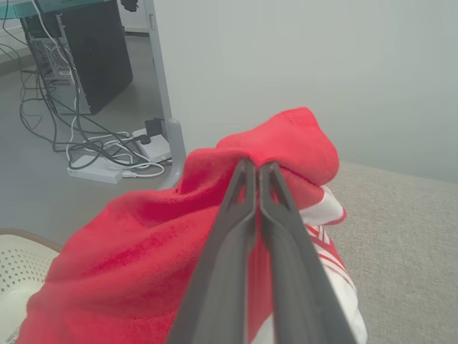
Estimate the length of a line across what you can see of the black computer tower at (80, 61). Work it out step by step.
True span ~ 43.0 cm
Endpoints: (68, 9), (92, 114)
Span in the image = sqrt((92 - 68)**2 + (114 - 9)**2) = 108 px
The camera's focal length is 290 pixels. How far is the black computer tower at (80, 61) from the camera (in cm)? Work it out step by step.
Depth = focal length * true span / span in the image = 290 * 43.0 / 108 = 115.5 cm
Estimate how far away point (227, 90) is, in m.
0.689
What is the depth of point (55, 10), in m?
1.000
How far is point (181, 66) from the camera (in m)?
0.696
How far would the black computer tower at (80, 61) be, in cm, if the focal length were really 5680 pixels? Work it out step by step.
Depth = focal length * true span / span in the image = 5680 * 43.0 / 108 = 2261.5 cm
